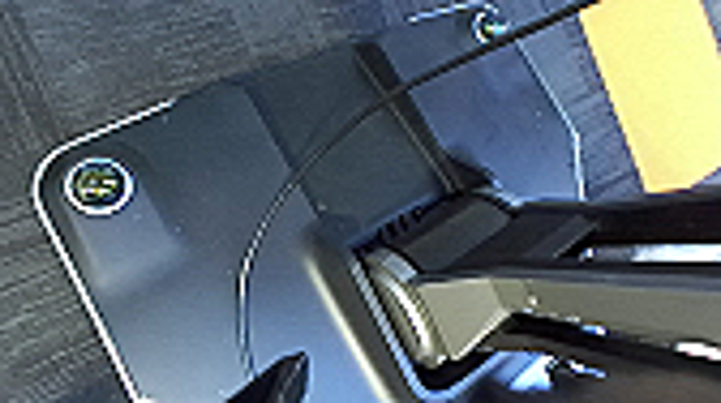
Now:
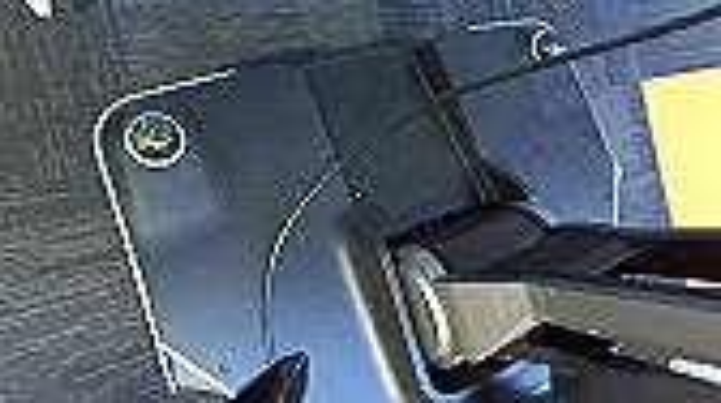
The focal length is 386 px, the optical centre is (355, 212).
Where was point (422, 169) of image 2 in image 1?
[383, 168]
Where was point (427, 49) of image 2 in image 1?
[370, 45]
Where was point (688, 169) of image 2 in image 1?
[648, 122]
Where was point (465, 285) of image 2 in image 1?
[436, 285]
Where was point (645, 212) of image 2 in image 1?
[613, 170]
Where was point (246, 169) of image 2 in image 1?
[200, 199]
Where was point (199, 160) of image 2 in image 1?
[149, 199]
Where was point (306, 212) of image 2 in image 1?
[269, 232]
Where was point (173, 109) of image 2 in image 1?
[114, 150]
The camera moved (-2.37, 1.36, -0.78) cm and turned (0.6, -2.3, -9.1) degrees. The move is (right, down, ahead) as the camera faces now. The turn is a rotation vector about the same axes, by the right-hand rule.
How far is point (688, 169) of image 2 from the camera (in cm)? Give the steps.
Same point in image 1: (648, 122)
Lens distortion: small
With the camera's turn undone = (648, 122) rotated by (-0.6, 2.3, 9.1) degrees = (683, 173)
Disparity in x = 683 − 688 = -5 px, too small to triangulate
Depth by eye ≈ 107.8 cm
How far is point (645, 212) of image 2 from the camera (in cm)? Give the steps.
Same point in image 1: (613, 170)
Lens distortion: small
With the camera's turn undone = (613, 170) rotated by (-0.6, 2.3, 9.1) degrees = (639, 217)
Disparity in x = 639 − 645 = -6 px, too small to triangulate
Depth by eye ≈ 104.9 cm
